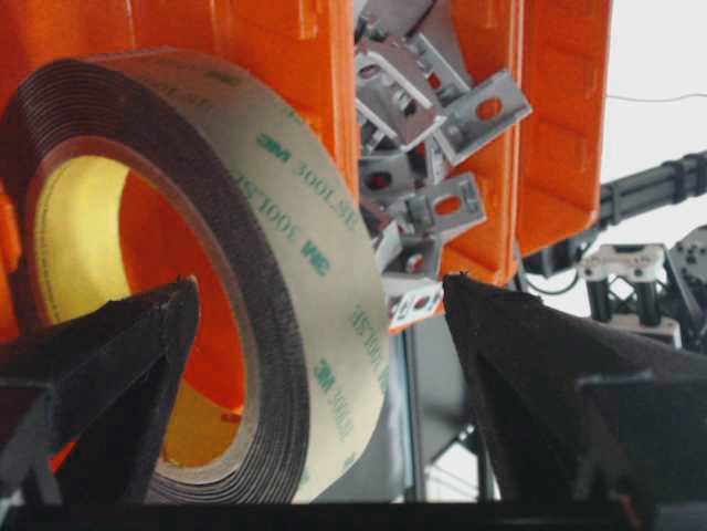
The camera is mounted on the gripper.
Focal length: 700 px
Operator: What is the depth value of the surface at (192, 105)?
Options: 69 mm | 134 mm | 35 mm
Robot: 134 mm
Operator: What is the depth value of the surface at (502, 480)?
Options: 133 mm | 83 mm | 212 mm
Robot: 133 mm
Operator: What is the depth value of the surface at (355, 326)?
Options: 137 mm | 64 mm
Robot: 137 mm
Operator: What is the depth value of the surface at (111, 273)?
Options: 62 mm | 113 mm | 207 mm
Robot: 207 mm
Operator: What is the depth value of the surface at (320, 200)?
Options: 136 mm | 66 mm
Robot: 136 mm
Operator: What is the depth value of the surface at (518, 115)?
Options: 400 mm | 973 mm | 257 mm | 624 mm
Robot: 257 mm
